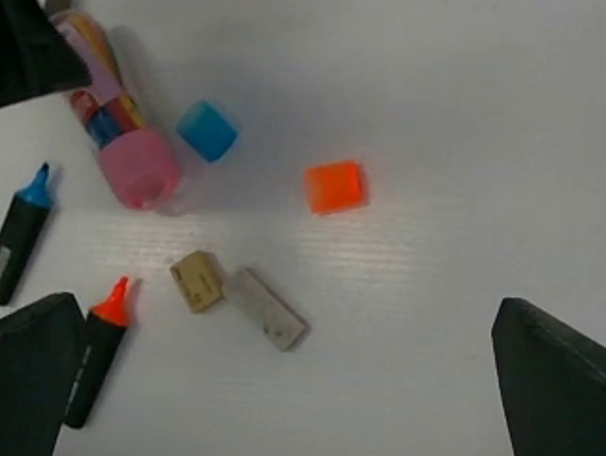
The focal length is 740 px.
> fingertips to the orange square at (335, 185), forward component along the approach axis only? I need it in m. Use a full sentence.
The approach depth from the fingertips to the orange square at (335, 185) is about 0.207 meters.
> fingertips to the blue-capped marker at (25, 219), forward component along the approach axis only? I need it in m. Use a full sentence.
The approach depth from the fingertips to the blue-capped marker at (25, 219) is about 0.226 meters.
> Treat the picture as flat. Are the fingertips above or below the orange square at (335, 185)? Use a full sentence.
The fingertips appear below the orange square at (335, 185) in the picture.
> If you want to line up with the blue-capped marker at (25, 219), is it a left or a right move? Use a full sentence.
Compared with the jaws, the blue-capped marker at (25, 219) is off to the left.
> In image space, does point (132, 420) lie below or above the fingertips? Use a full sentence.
In the picture, point (132, 420) is below the fingertips.
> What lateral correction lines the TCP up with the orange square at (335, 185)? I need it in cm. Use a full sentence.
Laterally, the orange square at (335, 185) lies away from the gripper tips by 1.8 centimeters to the right.
